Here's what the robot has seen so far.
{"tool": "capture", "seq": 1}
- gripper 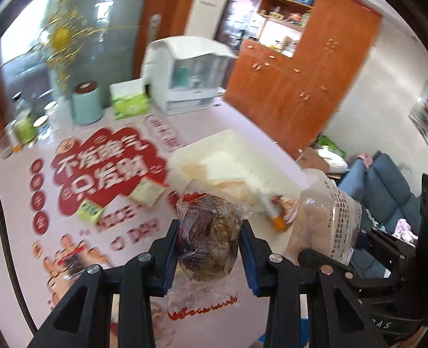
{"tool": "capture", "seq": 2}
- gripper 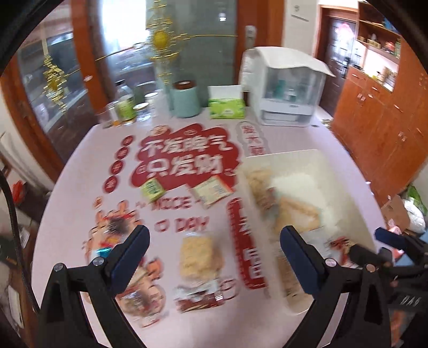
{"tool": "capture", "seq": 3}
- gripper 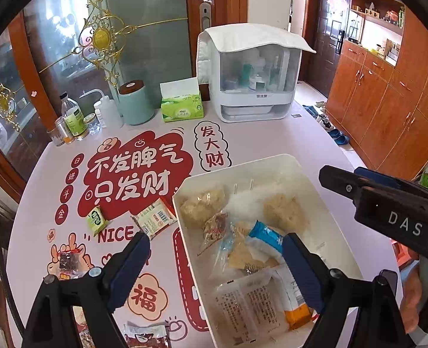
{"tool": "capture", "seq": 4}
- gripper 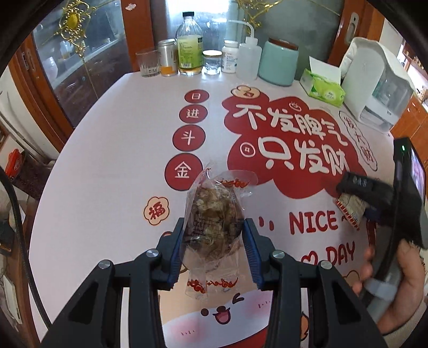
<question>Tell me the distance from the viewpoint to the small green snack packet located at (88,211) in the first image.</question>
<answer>~29.9 centimetres.</answer>
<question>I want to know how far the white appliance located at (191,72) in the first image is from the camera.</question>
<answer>~55.3 centimetres.</answer>
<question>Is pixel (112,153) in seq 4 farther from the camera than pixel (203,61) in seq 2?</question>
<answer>No.</answer>
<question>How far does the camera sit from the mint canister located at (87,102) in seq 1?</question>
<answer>~42.4 centimetres.</answer>
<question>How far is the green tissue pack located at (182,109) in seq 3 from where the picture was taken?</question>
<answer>~53.4 centimetres.</answer>
